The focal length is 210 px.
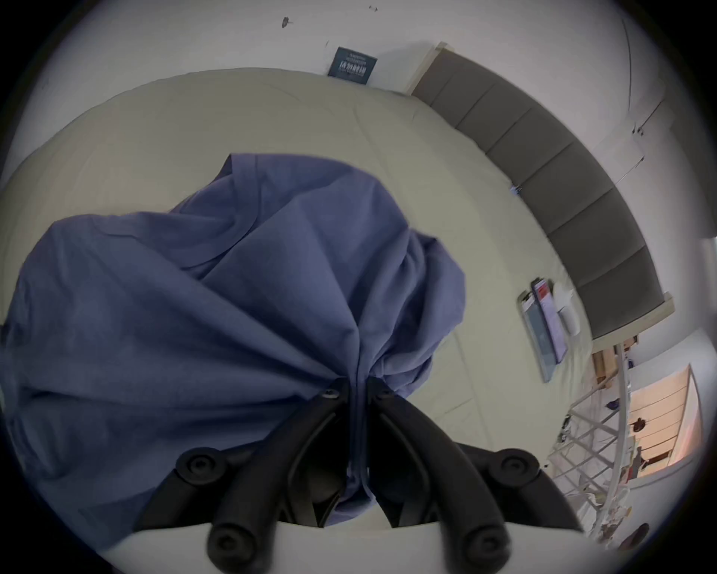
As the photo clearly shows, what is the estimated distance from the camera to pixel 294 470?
0.042m

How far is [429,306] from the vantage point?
0.138 m

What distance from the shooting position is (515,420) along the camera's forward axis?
166 mm

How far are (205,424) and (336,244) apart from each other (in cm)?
14.1

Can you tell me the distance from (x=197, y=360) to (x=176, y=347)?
0.056 ft

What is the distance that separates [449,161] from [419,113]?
0.294m

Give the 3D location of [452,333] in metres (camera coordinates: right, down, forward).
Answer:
(0.083, 0.041, 0.173)

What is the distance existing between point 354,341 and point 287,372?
4.3 cm

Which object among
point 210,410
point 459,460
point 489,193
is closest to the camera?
point 459,460

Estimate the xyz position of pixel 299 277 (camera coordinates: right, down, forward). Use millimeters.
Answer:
(-33, -6, 117)

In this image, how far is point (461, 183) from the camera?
31.9 cm

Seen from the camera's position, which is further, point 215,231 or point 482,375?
point 482,375

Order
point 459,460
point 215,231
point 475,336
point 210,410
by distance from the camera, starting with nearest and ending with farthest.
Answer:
point 459,460 < point 210,410 < point 215,231 < point 475,336

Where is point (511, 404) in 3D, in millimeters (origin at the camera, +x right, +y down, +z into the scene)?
(170, 130, 172)

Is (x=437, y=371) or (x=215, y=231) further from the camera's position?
(x=437, y=371)

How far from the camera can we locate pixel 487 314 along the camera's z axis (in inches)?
8.11

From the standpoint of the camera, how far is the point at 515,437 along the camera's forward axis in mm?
156

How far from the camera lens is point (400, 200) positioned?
0.720ft

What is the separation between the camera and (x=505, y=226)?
0.328m

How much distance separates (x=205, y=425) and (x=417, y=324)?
14.8 cm

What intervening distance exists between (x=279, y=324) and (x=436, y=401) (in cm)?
12.6

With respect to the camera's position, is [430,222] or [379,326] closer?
[379,326]

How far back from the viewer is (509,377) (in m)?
0.187
